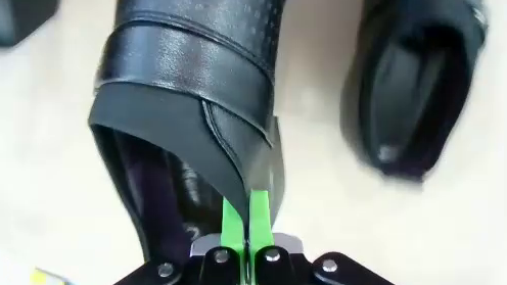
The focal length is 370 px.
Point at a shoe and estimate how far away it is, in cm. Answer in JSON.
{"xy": [184, 123], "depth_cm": 11.4}
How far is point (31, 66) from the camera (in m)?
0.305
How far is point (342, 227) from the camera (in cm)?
34.1
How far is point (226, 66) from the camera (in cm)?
12.0
